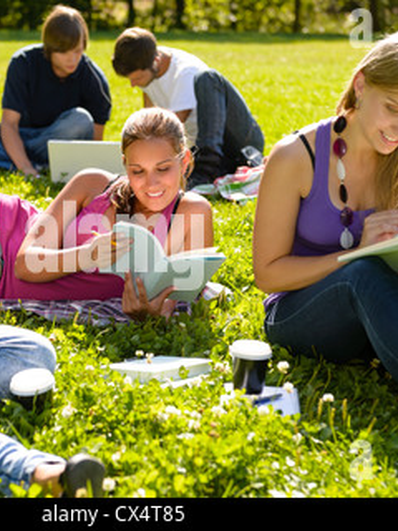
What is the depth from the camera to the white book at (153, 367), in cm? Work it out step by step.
Edges: (108, 367), (211, 365)
Real size across the line of sight ~ 34.7 cm
Apparent size = sqrt((211 - 108)**2 + (367 - 365)**2) = 103 px
Focal length ~ 920 px
Depth = focal length * real size / apparent size = 920 * 34.7 / 103 = 309.9 cm
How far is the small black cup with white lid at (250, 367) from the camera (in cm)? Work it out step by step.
Edges: (250, 339), (250, 395)
Real size across the line of sight ~ 17.1 cm
Apparent size = 395 - 339 = 56 px
Depth = focal length * real size / apparent size = 920 * 17.1 / 56 = 280.9 cm
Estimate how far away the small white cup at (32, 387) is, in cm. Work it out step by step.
Edges: (9, 388), (54, 388)
Real size across the line of sight ~ 13.7 cm
Apparent size = 54 - 9 = 45 px
Depth = focal length * real size / apparent size = 920 * 13.7 / 45 = 280.1 cm
